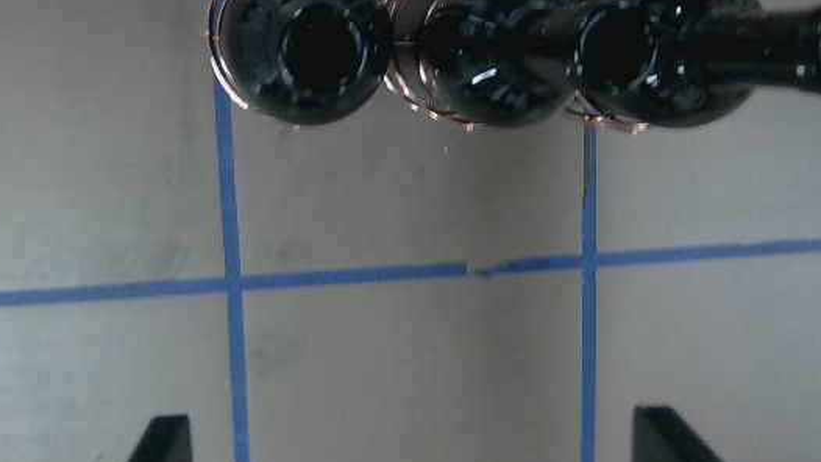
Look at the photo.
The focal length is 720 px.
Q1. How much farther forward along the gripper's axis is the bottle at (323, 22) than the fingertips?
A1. 12.0 centimetres

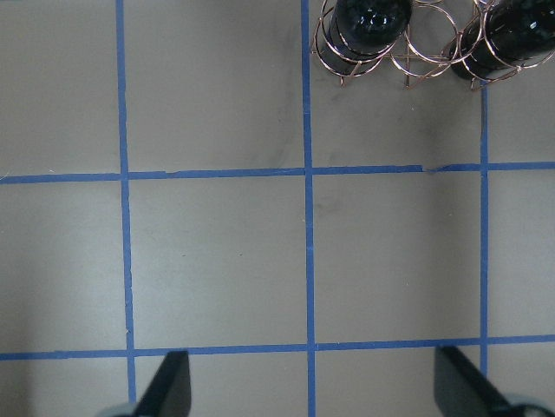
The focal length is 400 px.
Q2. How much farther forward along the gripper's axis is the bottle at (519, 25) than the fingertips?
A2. 23.8 centimetres

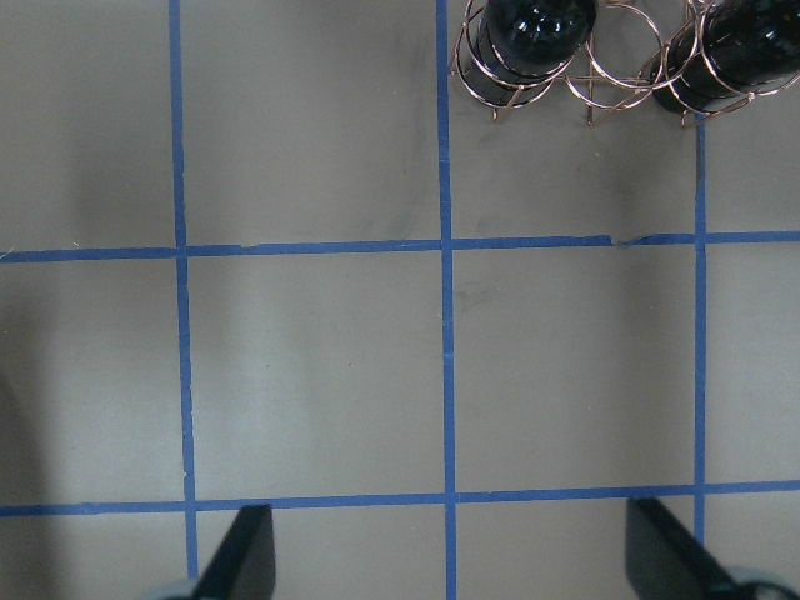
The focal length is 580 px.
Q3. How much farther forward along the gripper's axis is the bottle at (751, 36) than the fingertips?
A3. 23.6 centimetres

